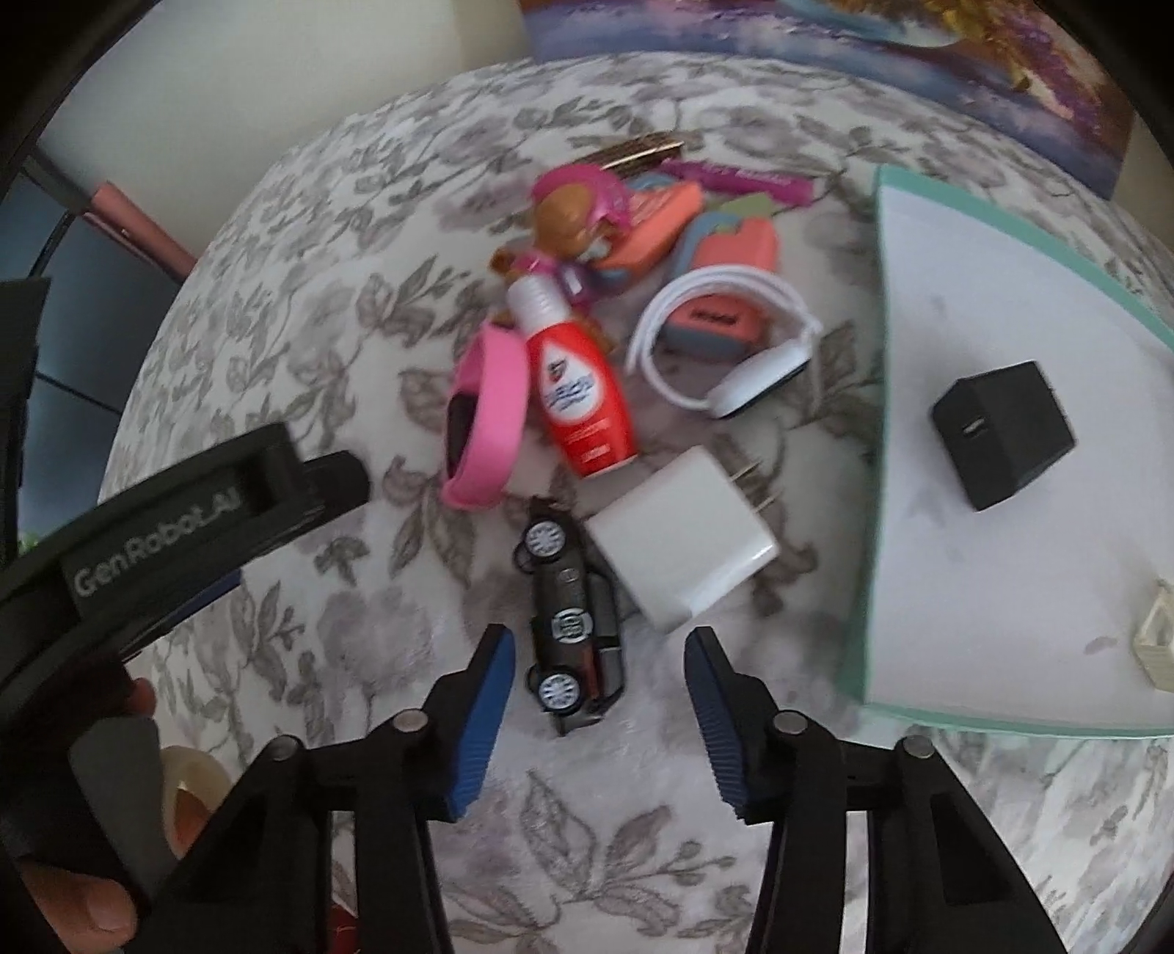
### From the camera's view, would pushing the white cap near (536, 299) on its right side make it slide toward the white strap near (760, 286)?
No.

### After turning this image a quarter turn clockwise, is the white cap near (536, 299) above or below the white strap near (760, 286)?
Above.

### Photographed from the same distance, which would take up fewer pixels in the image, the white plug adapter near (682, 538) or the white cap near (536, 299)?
The white cap.

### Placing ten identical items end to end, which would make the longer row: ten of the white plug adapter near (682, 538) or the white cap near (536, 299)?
The white plug adapter.

